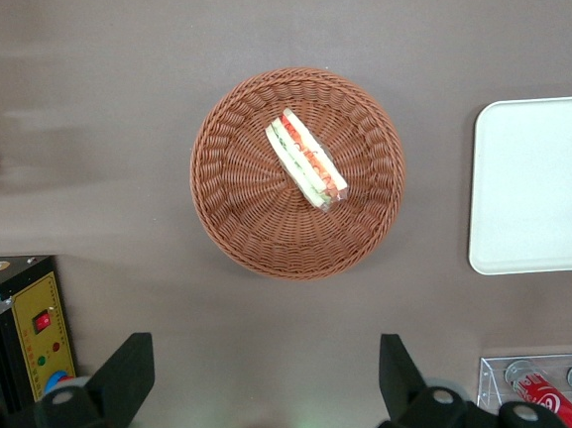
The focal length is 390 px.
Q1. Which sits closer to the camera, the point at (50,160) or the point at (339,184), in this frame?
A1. the point at (339,184)

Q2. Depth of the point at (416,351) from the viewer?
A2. 0.646 m

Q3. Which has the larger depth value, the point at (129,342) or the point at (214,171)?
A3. the point at (214,171)

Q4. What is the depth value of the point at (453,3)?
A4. 0.516 m

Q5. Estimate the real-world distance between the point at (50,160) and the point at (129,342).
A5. 0.557 m

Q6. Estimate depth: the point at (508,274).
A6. 0.607 m

